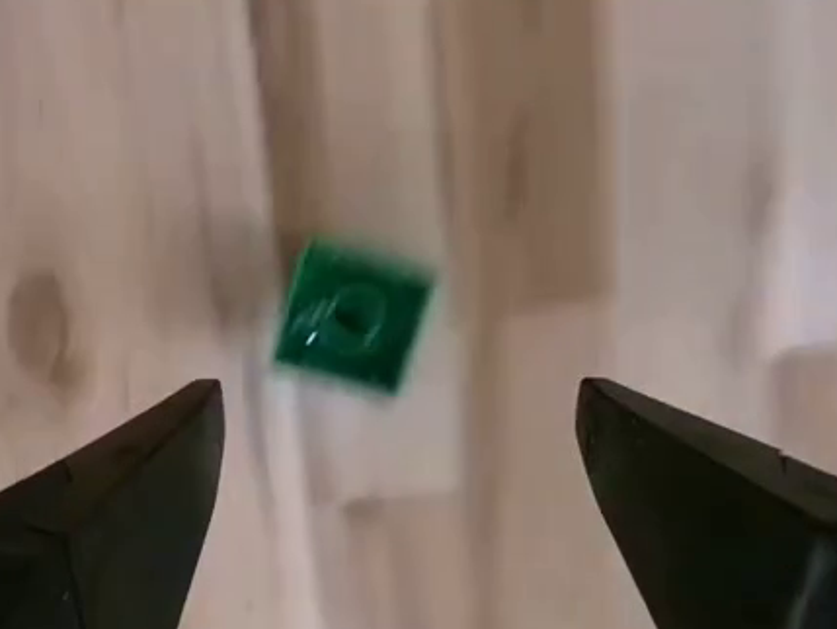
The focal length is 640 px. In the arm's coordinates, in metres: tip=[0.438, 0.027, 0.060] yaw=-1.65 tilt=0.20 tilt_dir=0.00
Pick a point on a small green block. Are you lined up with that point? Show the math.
Small green block: at (352, 313)
Where the gripper would land: (396, 348)
Error right in the picture ≈ -0.010 m
Error up in the picture ≈ 0.008 m
Picture right, in the arm's axes = (cos(yaw), sin(yaw)) = (cos(-1.65), sin(-1.65)) = (-0.079, -0.997)
Picture up, in the arm's axes = (-sin(yaw), cos(yaw)) = (0.997, -0.079)
Move = error right · picture right + error up · picture up = -0.010 · (-0.079, -0.997) + 0.008 · (0.997, -0.079) = (0.009, 0.009) m
New position = tip + move = (0.438, 0.027) + (0.009, 0.009) = (0.447, 0.036) m
Length of the move = √(0.009² + 0.009²) = 0.013 m
Lined up (within 0.02 m)? 0.013 < 0.02, so yes
